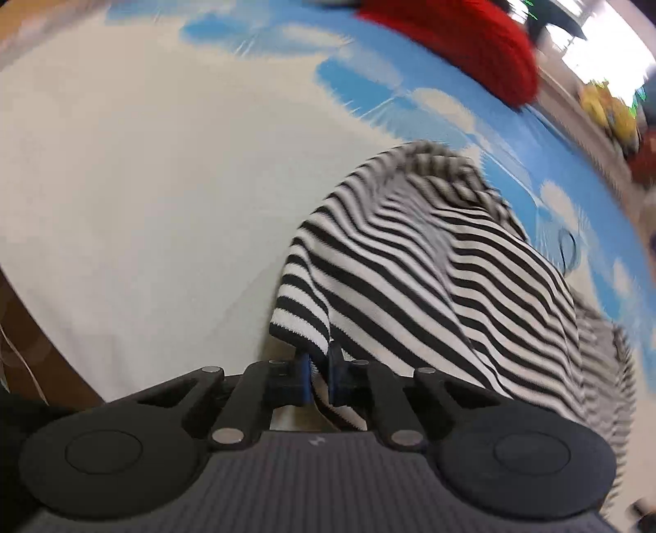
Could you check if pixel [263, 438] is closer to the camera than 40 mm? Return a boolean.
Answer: false
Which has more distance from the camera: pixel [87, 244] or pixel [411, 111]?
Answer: pixel [411, 111]
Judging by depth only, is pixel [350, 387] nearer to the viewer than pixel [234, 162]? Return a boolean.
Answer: true
